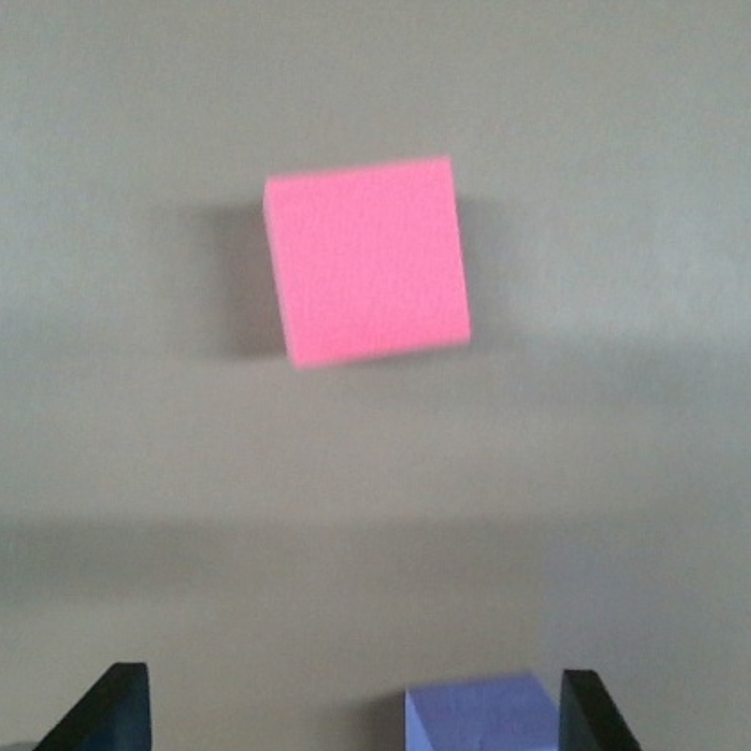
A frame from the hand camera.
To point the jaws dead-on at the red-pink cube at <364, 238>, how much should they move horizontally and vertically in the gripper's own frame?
left: 0.1 cm / up: 12.1 cm
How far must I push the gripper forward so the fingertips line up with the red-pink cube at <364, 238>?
6.9 cm
